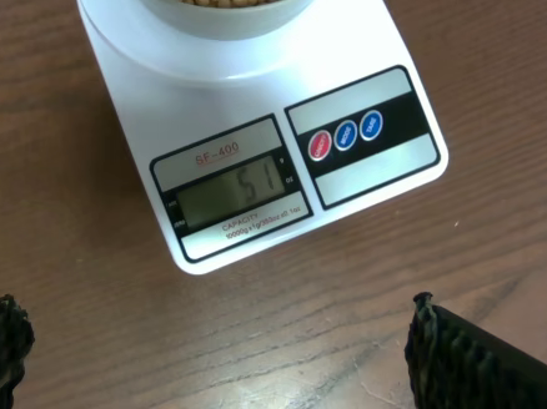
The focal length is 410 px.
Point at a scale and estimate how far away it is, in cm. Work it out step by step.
Location: (281, 124)
Edge pixels: (122, 124), (389, 17)
Size in the image = √((389 − 122)² + (124 − 17)²) = 288 px
True size ≈ 15.0 cm
Distance from the camera = focal length × true size / size in the image = 410 × 15.0 / 288 = 21.4 cm
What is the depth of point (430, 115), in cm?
21.1
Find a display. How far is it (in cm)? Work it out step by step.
Location: (247, 185)
Edge pixels: (183, 210), (277, 174)
Size in the image = √((277 − 183)² + (210 − 174)²) = 101 px
True size ≈ 5.1 cm
Distance from the camera = focal length × true size / size in the image = 410 × 5.1 / 101 = 20.7 cm
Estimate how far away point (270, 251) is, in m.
0.22
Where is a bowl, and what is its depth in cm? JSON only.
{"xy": [211, 23], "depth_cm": 17.0}
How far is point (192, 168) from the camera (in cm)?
20.2
